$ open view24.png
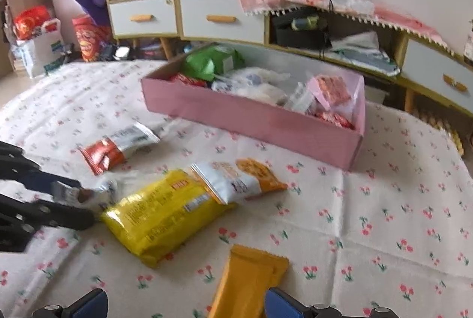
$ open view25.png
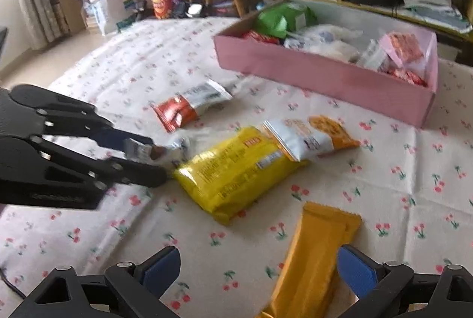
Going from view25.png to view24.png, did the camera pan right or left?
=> right
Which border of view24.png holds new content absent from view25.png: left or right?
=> right
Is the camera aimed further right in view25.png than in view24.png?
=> no
